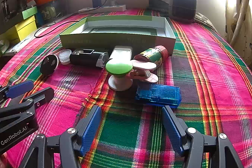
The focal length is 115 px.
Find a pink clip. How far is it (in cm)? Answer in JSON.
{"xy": [144, 71], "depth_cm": 13.9}
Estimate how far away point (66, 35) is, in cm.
20.3
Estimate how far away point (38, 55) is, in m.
0.22
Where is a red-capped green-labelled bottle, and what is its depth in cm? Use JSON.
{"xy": [153, 55], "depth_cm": 15.4}
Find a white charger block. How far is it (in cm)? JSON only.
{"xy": [121, 52], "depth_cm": 17.8}
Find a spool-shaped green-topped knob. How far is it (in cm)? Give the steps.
Pixel: (119, 73)
Endpoints: (105, 65), (132, 69)
Size in pixels = sqrt((132 - 105)^2 + (69 - 65)^2) = 27 px
True size: about 3.3 cm
Depth = focal length * true size / size in pixels = 115 * 3.3 / 27 = 14.1 cm
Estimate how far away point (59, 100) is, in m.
0.13
